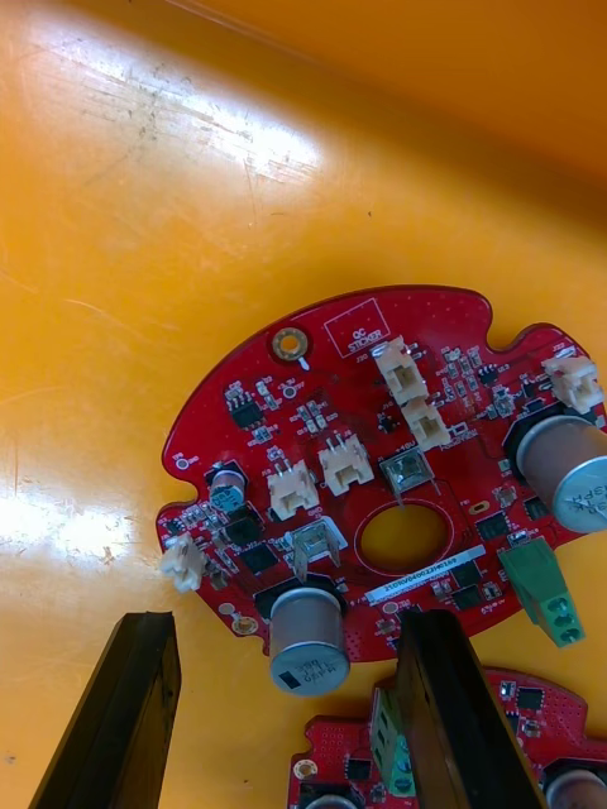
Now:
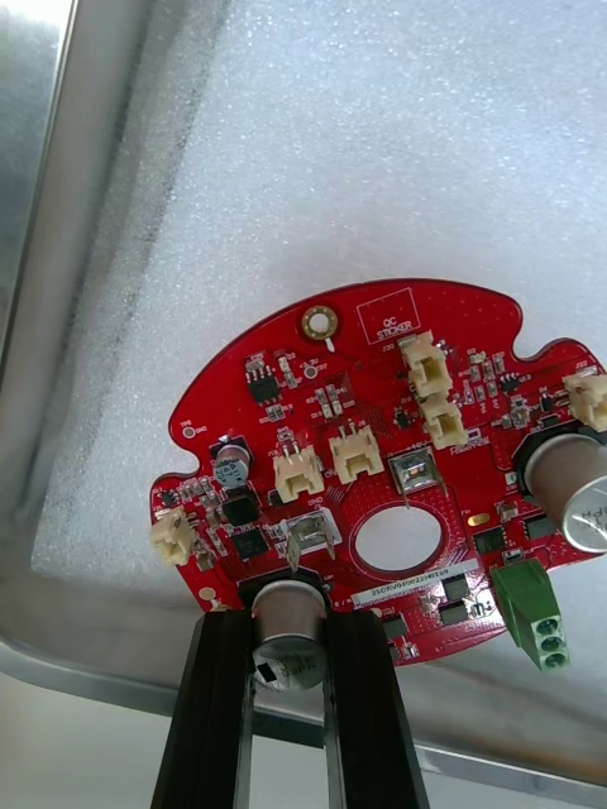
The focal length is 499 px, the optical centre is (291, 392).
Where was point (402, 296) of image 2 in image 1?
moved
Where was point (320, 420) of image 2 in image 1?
moved
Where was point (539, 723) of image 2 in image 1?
out of view
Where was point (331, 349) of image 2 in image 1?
moved
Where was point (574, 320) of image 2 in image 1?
out of view
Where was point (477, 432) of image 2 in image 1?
moved
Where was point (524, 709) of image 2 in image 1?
out of view
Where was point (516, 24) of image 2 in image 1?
out of view
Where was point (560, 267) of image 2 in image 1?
out of view
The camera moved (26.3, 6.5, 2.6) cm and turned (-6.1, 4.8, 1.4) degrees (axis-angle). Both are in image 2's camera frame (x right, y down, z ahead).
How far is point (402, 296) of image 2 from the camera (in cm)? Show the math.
Match in image 1: it moved, so can't triangulate
Depth ≈ 9.6 cm
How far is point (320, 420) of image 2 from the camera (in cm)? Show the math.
Match in image 1: it moved, so can't triangulate
Depth ≈ 10.4 cm
